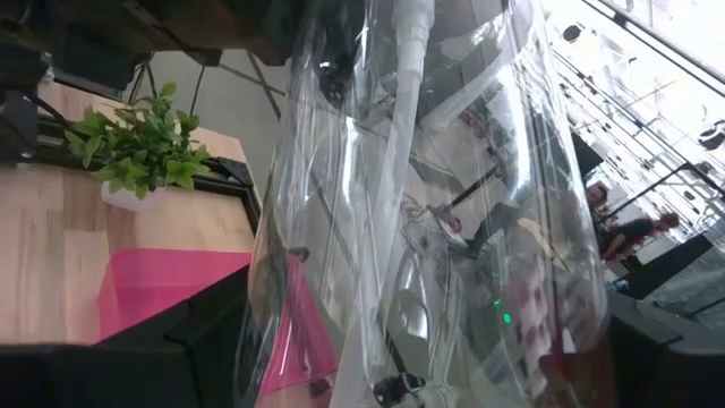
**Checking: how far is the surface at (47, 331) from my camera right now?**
0.36 m

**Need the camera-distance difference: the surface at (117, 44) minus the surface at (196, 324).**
0.12 m

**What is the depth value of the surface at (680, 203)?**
3.15 m

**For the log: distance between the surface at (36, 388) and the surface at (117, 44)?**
0.20 m

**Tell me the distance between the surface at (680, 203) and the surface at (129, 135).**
4.08 m

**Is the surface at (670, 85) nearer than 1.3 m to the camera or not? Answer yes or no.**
no

